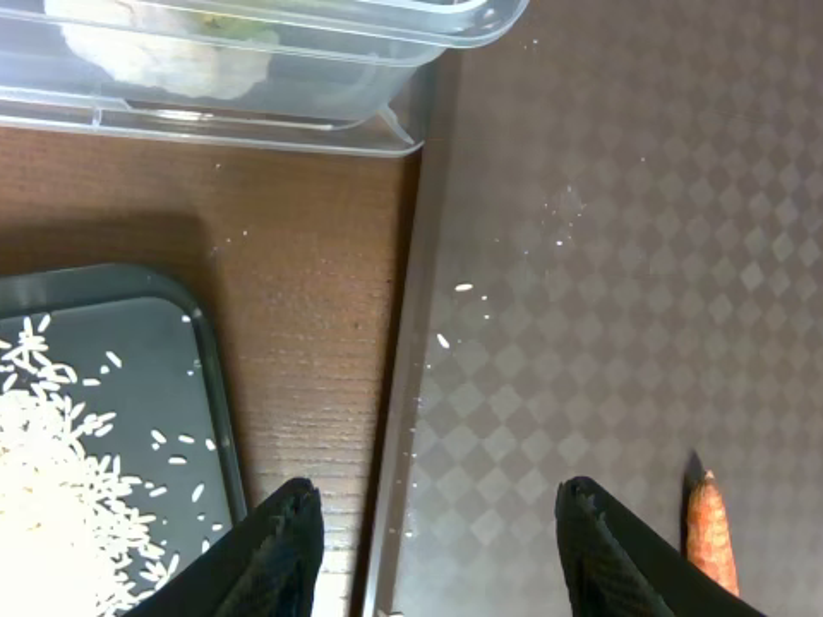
How far forward, along the gripper's axis, is the carrot located at (710, 554) from the tips of the jaws? Use a full sentence.
In the gripper's forward direction, the gap from the tips to the carrot located at (710, 554) measures 4.0 inches.

What's the gripper-frame vertical offset between the gripper's line and the carrot located at (710, 554)? Use a full sentence.
The TCP, moving up or down in the tool frame to center on the carrot located at (710, 554), needs to go 5.3 inches down.

To center the gripper on the carrot located at (710, 554), go left or right? Use a full sentence.
Relative to my fingers, the carrot located at (710, 554) is on my right.

